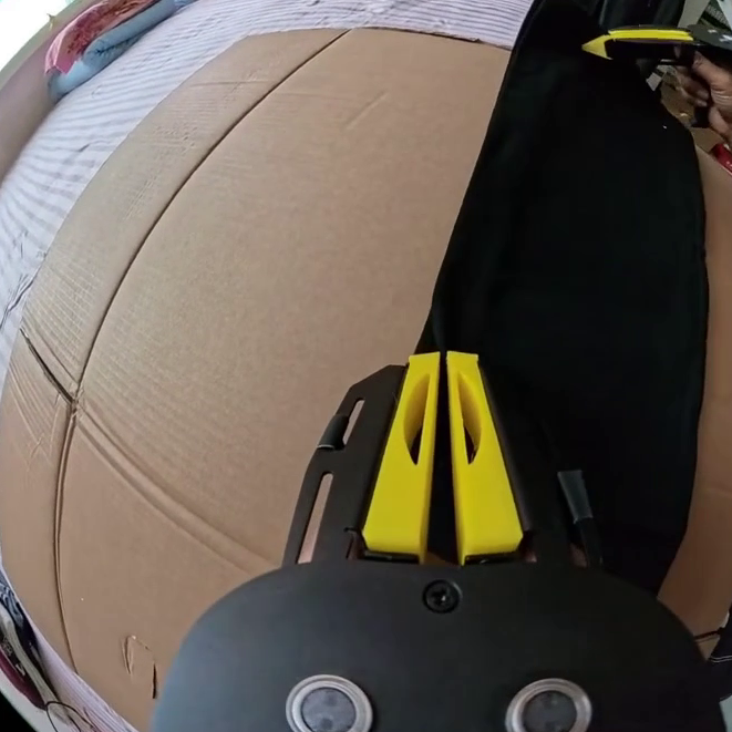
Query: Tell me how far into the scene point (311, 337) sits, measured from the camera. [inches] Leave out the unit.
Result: 12.4
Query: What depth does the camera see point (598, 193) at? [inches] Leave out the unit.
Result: 11.3
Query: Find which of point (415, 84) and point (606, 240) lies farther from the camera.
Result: point (415, 84)
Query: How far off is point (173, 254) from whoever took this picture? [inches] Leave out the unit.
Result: 14.7
